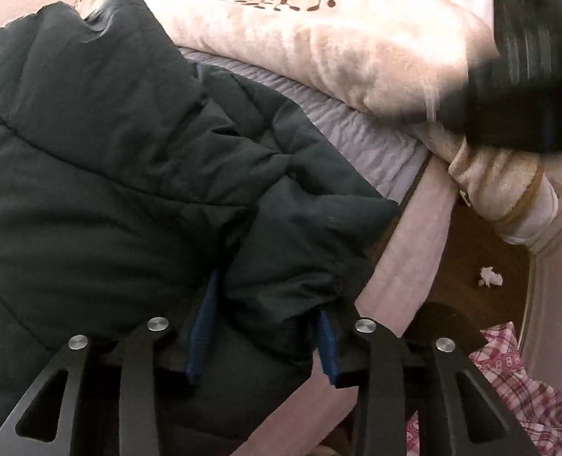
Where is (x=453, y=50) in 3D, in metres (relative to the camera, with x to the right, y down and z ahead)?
(0.223, -0.216, 0.240)

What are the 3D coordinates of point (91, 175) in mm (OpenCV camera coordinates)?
(-87, -23, 103)

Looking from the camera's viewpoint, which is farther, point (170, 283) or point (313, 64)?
point (313, 64)

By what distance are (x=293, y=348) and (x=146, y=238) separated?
3.01 inches

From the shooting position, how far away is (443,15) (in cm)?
26.2

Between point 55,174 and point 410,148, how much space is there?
336mm

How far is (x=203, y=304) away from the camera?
89 millimetres

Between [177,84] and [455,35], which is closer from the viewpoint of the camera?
[177,84]

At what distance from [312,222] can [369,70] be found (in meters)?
0.260

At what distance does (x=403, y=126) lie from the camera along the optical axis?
28.4 cm

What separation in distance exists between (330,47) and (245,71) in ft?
0.519

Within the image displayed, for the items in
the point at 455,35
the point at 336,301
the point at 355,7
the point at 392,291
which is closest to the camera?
the point at 336,301

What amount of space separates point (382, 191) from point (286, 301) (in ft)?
0.633

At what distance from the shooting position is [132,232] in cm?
10.7

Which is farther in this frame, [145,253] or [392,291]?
[392,291]

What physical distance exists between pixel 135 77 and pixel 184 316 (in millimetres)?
109

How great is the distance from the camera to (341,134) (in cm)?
30.1

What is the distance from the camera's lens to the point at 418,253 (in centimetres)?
21.4

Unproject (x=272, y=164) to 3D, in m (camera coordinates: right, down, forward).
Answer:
(-0.003, -0.027, 0.115)

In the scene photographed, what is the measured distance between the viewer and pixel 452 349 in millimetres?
64

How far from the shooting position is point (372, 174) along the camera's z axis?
0.867 feet

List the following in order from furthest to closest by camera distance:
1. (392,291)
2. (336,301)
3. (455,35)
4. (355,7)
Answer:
(355,7) → (455,35) → (392,291) → (336,301)

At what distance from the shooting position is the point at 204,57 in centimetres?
40.9
